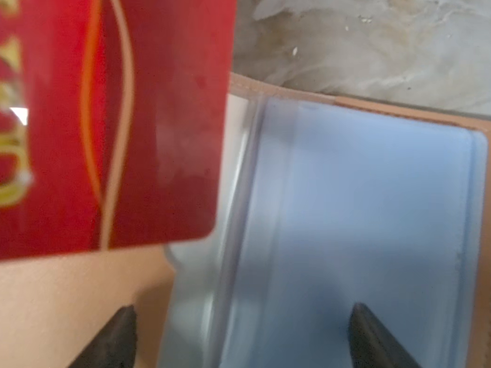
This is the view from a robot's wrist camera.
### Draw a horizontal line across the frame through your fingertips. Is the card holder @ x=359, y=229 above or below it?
In the frame, the card holder @ x=359, y=229 is above the fingertips.

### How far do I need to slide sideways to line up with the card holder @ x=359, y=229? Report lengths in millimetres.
Lining my fingers up with the card holder @ x=359, y=229 takes a sideways move of 36 mm to the right.

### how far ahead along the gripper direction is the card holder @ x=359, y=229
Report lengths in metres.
Ignoring sideways offset, the card holder @ x=359, y=229 is ahead of the fingertips along the approach axis by 0.015 m.

